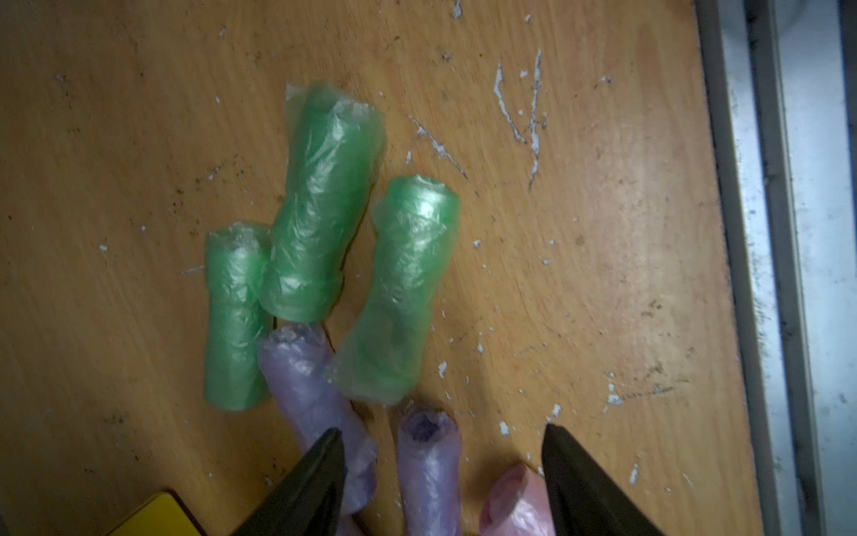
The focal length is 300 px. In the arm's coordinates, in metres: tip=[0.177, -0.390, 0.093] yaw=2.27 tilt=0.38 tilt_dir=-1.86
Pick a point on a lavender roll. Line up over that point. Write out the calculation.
Lavender roll: pixel (296, 354)
Spot straight below the gripper: (469, 342)
Gap right in the picture ≈ -0.088 m
Gap up in the picture ≈ -0.001 m
Picture right, in the arm's axes = (cos(yaw), sin(yaw)) = (cos(2.27), sin(2.27)) = (-0.644, 0.765)
Picture up, in the arm's axes = (-sin(yaw), cos(yaw)) = (-0.765, -0.644)
Move = gap right × picture right + gap up × picture up = -0.088 × (-0.644, 0.765) + (-0.001) × (-0.765, -0.644) = (0.057, -0.067) m
Target = tip + move = (0.177, -0.390) + (0.057, -0.067) = (0.234, -0.457) m
Length of the move = √(0.057² + (-0.067)²) = 0.088 m
Already lined up (within 0.02 m)? 0.088 ≥ 0.02, so no
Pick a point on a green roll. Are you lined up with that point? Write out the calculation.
Green roll: pixel (337, 127)
Spot straight below the gripper: (469, 342)
Gap right in the picture ≈ -0.056 m
Gap up in the picture ≈ 0.103 m
Picture right, in the arm's axes = (cos(yaw), sin(yaw)) = (cos(2.27), sin(2.27)) = (-0.644, 0.765)
Picture up, in the arm's axes = (-sin(yaw), cos(yaw)) = (-0.765, -0.644)
Move = gap right × picture right + gap up × picture up = -0.056 × (-0.644, 0.765) + 0.103 × (-0.765, -0.644) = (-0.043, -0.109) m
Target = tip + move = (0.177, -0.390) + (-0.043, -0.109) = (0.134, -0.499) m
Length of the move = √((-0.043)² + (-0.109)²) = 0.117 m
Lined up (within 0.02 m)? 0.117 ≥ 0.02, so no
